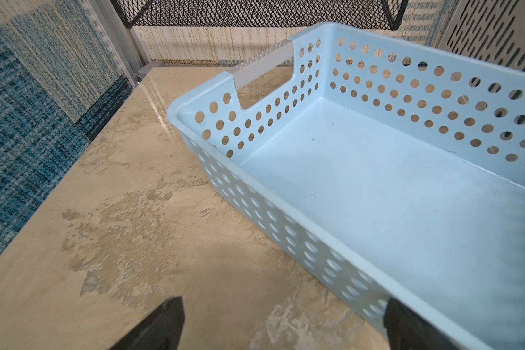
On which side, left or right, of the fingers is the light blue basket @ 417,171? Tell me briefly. Aligning the TCP with the light blue basket @ 417,171 requires a shift to the right.
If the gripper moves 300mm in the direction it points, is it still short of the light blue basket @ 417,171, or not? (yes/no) No
